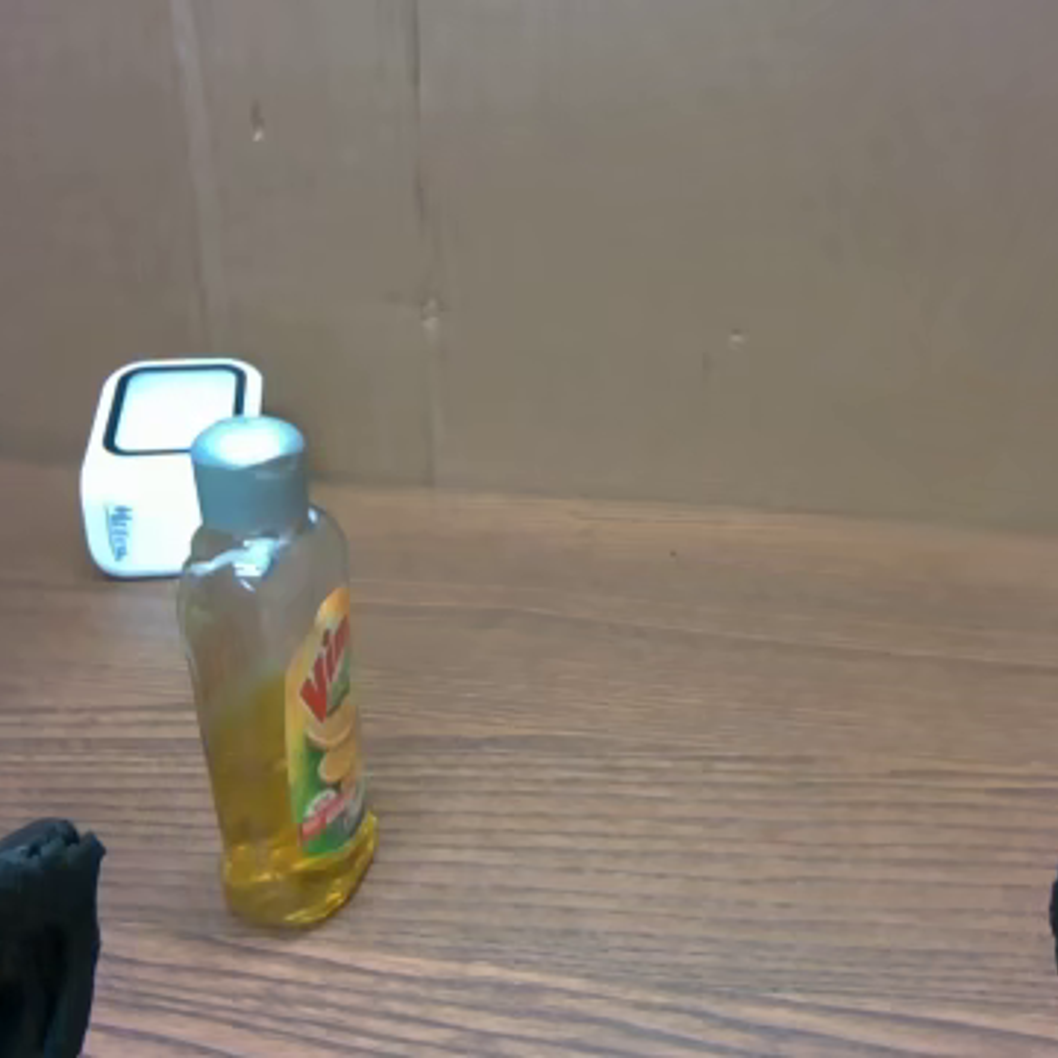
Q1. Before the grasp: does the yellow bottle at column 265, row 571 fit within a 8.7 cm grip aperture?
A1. Yep.

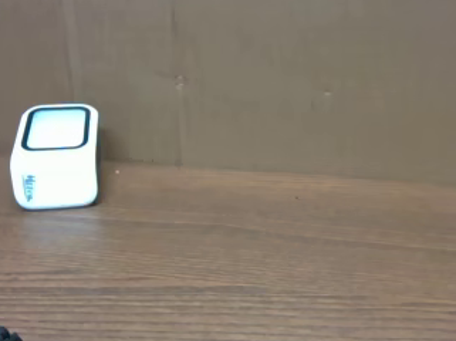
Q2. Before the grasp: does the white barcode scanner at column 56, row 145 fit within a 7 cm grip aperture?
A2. Nope.

